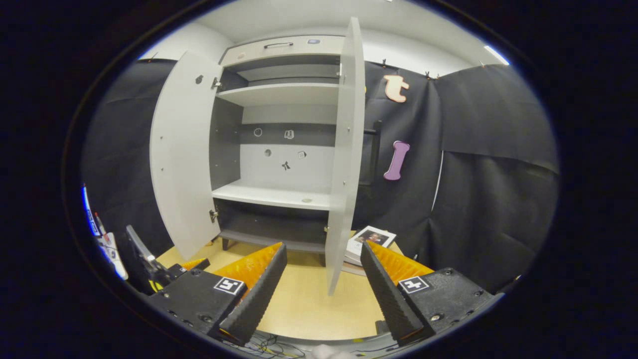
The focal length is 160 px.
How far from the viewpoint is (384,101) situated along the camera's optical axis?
776mm

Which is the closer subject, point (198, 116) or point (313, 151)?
point (198, 116)

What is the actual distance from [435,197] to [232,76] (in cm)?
140.6

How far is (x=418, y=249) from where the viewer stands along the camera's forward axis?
1.019m

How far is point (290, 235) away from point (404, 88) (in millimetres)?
1154

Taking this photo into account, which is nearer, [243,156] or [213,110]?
[213,110]

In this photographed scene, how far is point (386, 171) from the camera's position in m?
0.891

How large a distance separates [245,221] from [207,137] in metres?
0.472

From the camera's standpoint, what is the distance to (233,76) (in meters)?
0.437

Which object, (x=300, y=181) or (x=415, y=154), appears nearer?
(x=300, y=181)

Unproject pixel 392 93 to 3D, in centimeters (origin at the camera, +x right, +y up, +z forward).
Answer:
(44.0, 61.6, 75.4)

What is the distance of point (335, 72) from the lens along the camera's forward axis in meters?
0.502

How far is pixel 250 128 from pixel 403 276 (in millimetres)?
749

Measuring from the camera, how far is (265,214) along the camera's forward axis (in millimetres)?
788

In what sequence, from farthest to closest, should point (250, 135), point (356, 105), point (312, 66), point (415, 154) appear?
point (415, 154)
point (250, 135)
point (312, 66)
point (356, 105)

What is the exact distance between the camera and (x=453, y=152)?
28.48 inches

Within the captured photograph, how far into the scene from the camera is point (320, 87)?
1.270 ft

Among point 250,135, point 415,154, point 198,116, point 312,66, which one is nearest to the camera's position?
point 198,116

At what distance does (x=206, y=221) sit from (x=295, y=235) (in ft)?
1.244

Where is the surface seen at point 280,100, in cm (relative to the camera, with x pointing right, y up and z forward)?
(-15.0, 36.3, 53.3)

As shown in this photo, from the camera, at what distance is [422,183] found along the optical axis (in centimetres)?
89.1

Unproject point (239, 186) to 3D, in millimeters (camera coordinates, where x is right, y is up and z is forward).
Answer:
(-339, -14, 614)

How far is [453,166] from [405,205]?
1.464ft
